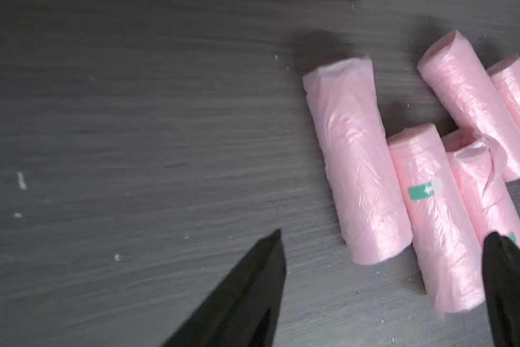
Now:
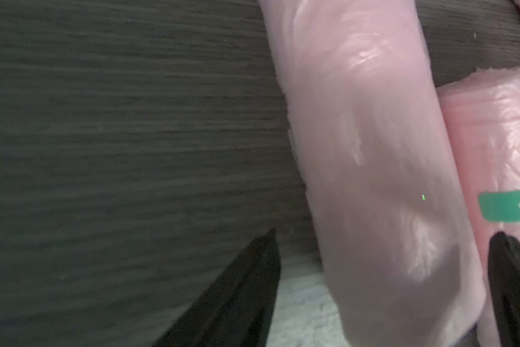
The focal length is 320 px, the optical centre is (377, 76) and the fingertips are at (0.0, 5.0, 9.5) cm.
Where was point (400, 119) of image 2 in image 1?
[370, 160]
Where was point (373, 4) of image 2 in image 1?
[359, 115]
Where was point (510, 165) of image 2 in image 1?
[418, 173]
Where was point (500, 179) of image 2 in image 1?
[415, 180]
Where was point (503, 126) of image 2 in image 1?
[414, 157]
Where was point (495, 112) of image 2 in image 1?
[410, 151]
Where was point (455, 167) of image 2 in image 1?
[396, 177]
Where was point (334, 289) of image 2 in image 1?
[344, 237]
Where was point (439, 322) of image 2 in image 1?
[389, 245]
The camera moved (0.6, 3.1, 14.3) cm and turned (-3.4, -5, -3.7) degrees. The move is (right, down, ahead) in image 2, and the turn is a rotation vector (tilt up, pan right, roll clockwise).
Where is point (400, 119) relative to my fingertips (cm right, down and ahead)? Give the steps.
In image 1: (370, 160)
Lens distortion: small, but non-square pixels can throw off triangulation
Depth by eye ~ 9.4 cm
Right of the camera = (x - centre x) * depth / focal length = (400 - 377) * 9.4 / 320 = 0.7 cm
Down from the camera = (y - centre y) * depth / focal length = (119 - 76) * 9.4 / 320 = 1.3 cm
From the fingertips = (right, down, depth) - fingertips = (0.7, 1.3, 9.4) - (0.0, 5.0, 9.5) = (0.7, -3.7, -0.1) cm
Between the fingers? no
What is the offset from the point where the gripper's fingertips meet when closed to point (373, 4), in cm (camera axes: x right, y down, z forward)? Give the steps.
In image 1: (359, 115)
Lens distortion: small, but non-square pixels can throw off triangulation
Depth by eye ~ 9.2 cm
Right of the camera ~ -0.1 cm
Down from the camera ~ -1.9 cm
From the fingertips = (right, down, depth) - fingertips = (-0.1, -1.9, 9.2) - (0.0, 5.0, 9.5) = (-0.1, -6.9, -0.3) cm
Between the fingers? no
